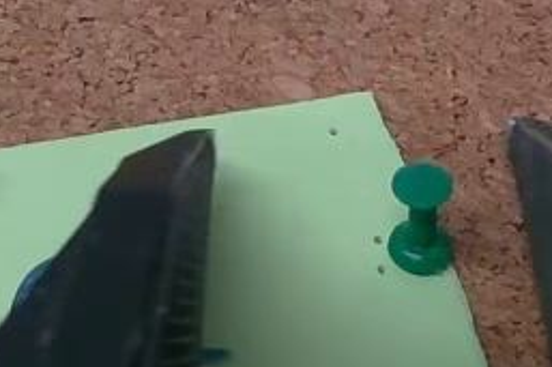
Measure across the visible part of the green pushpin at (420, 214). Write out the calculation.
Physical size ~ 1.3 cm
Edges: (420, 164), (420, 273)
Size in pixels = 273 - 164 = 109 px
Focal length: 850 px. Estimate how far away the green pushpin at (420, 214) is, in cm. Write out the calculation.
Distance from the camera = focal length * physical size / size in pixels = 850 * 1.3 / 109 = 10.1 cm
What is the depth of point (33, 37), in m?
0.133
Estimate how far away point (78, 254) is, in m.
0.074
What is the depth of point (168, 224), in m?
0.077
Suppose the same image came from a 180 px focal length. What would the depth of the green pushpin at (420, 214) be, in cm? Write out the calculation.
Distance from the camera = focal length * physical size / size in pixels = 180 * 1.3 / 109 = 2.1 cm
